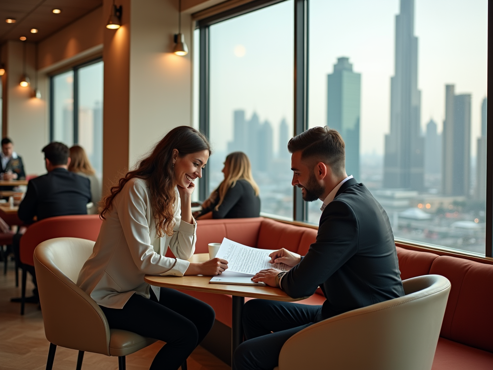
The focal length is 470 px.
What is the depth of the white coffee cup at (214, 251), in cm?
223.4
